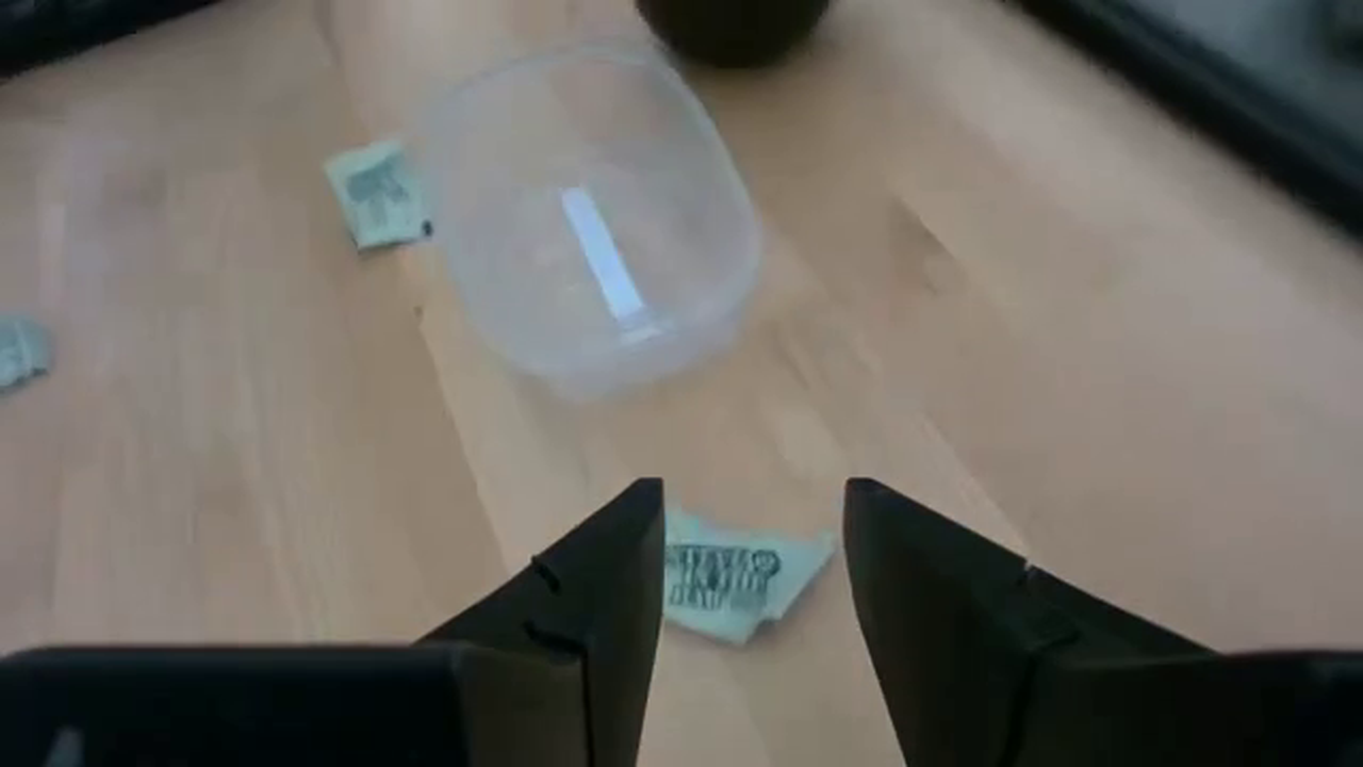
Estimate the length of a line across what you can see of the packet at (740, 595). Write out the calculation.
Physical size ~ 3.1 cm
Opposite edges: (732, 643), (751, 531)
Size in the image = sqrt((751 - 732)**2 + (643 - 531)**2) = 114 px
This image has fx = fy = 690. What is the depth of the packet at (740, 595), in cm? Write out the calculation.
Depth = focal length * physical size / size in the image = 690 * 3.1 / 114 = 18.8 cm
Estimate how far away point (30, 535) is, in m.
0.235
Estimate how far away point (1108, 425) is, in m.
0.201
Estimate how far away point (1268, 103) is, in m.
0.241
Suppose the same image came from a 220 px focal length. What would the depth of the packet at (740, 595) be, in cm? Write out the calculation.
Depth = focal length * physical size / size in the image = 220 * 3.1 / 114 = 6.0 cm
